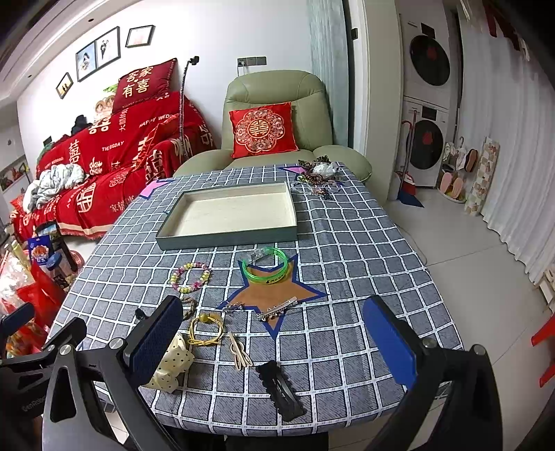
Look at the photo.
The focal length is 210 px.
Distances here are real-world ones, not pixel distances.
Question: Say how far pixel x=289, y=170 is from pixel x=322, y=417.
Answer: 68.3 cm.

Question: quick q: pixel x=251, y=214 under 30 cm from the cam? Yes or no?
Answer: No.

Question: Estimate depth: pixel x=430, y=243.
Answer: 118.3 cm.

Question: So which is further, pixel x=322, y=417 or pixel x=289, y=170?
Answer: Pixel x=289, y=170.

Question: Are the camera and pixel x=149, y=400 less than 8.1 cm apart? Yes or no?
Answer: No.

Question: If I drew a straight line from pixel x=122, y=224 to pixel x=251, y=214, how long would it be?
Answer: 39.3 cm.

